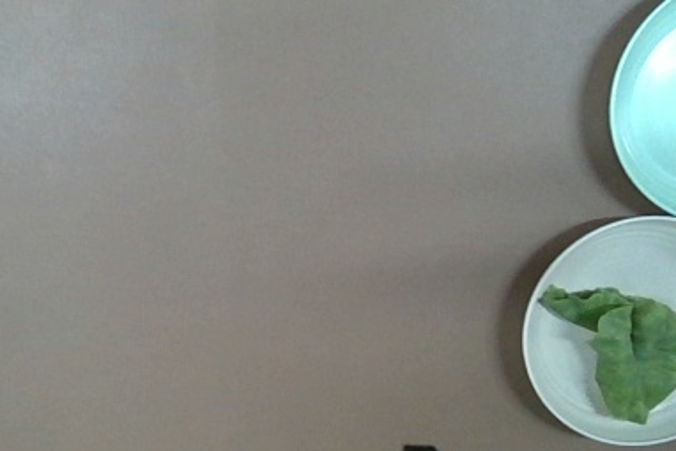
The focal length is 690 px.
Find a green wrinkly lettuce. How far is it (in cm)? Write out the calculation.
Pixel: (645, 349)
Endpoints: (596, 355), (669, 308)
Span in pixels = √((669 − 596)² + (355 − 308)²) = 87 px
Physical span ≈ 6.8 cm
Distance from the camera = focal length × physical span ÷ span in pixels = 690 × 6.8 ÷ 87 = 53.9 cm
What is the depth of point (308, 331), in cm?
59.2
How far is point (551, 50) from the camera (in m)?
0.548
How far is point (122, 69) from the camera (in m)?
0.559
